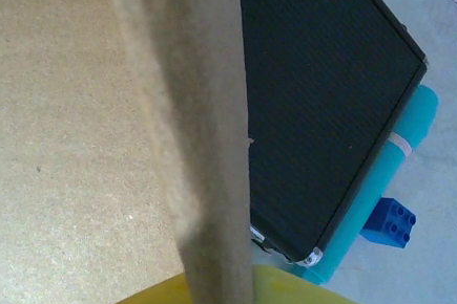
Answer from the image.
Am I right that the blue brick at <389, 224> is wider than 5.3 centimeters? Return a boolean. False
